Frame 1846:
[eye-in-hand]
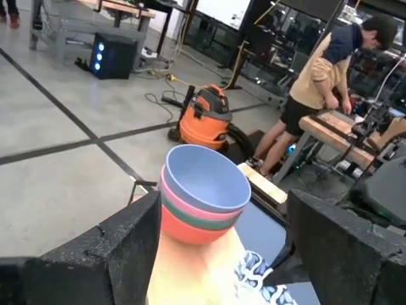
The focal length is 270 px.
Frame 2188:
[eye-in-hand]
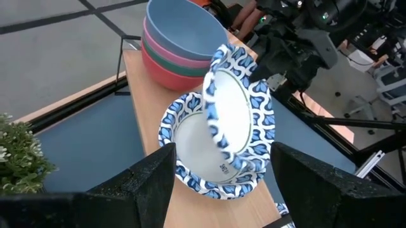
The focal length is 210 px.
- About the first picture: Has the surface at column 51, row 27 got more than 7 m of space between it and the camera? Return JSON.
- {"estimate": false}
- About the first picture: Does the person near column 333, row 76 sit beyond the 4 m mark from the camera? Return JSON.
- {"estimate": false}
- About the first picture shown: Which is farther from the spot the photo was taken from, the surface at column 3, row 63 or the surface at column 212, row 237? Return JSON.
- {"estimate": "surface at column 3, row 63"}
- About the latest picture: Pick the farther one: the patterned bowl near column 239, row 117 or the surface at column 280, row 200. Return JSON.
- {"estimate": "surface at column 280, row 200"}
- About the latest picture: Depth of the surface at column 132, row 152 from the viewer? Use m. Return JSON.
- {"estimate_m": 0.45}
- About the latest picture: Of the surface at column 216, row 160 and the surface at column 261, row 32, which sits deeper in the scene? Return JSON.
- {"estimate": "surface at column 261, row 32"}
